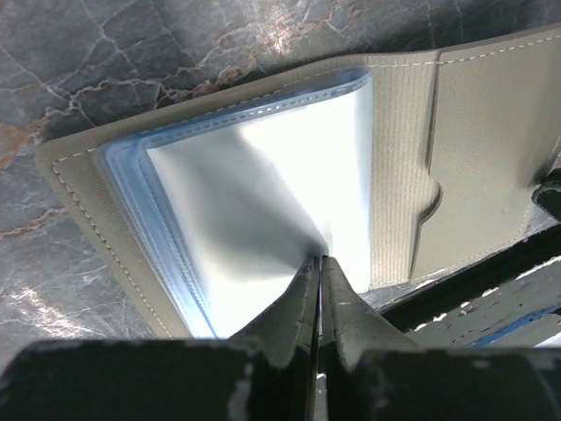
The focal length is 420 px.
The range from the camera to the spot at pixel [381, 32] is 0.109 m.
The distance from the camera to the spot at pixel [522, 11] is 0.118 m.
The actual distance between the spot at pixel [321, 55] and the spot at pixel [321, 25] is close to 0.008 m.
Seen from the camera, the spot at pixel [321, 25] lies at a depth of 0.103 m.
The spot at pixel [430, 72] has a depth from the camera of 0.114 m.
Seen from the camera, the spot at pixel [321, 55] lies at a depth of 0.108 m.
